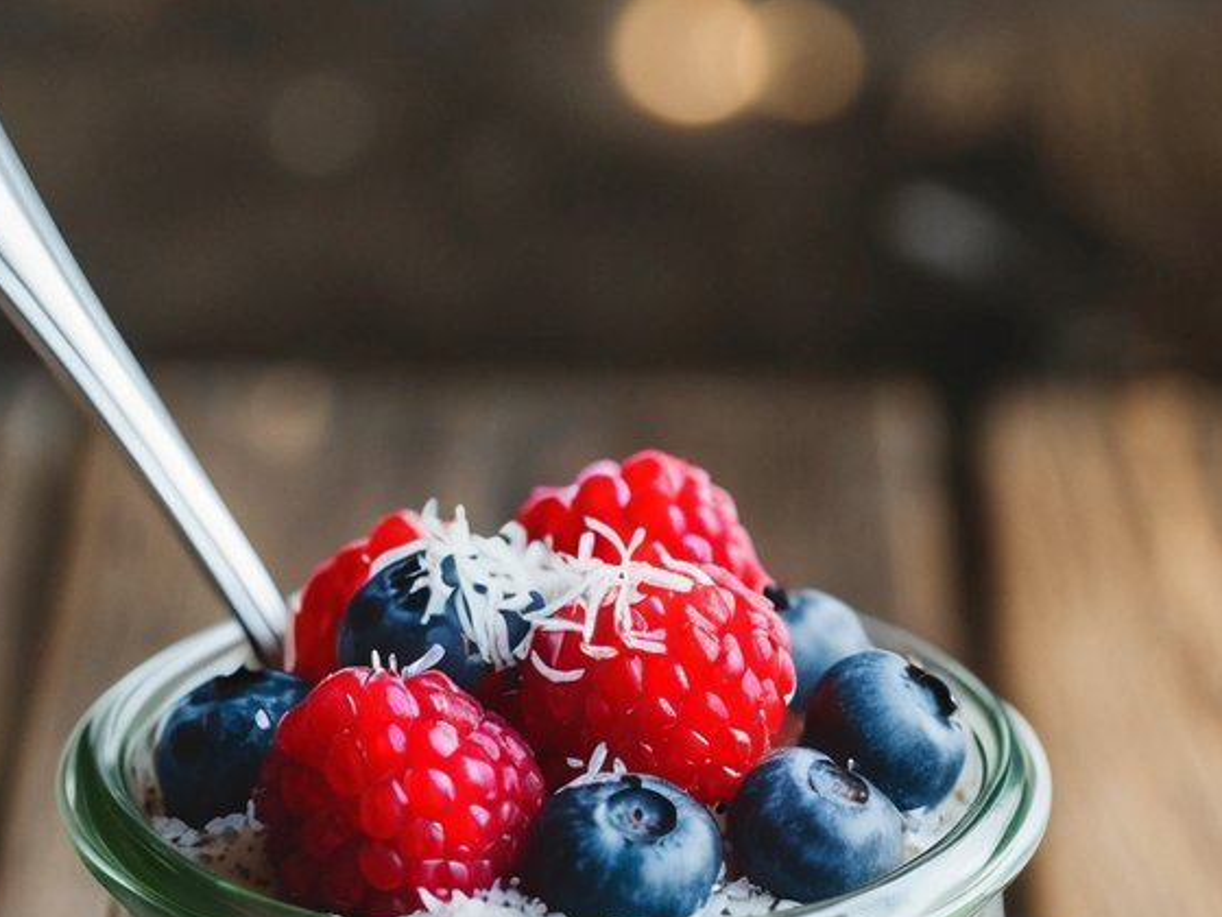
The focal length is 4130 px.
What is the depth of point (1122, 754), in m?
0.548
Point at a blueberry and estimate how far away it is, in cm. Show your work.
Pixel: (422, 627)
Edge pixels: (343, 614), (529, 632)
Span in the image = sqrt((529 - 343)**2 + (632 - 614)**2) = 187 px
Real span ~ 1.5 cm
Depth = focal length * real span / span in the image = 4130 * 1.5 / 187 = 33.1 cm
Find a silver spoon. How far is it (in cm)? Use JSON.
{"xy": [12, 243], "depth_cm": 34.3}
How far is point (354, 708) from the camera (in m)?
0.315
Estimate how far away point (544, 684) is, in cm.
32.9
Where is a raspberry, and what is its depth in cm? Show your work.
Pixel: (393, 793)
Edge pixels: (258, 808), (540, 778)
Span in the image = sqrt((540 - 258)**2 + (808 - 778)**2) = 284 px
Real span ~ 2.2 cm
Depth = focal length * real span / span in the image = 4130 * 2.2 / 284 = 32.0 cm
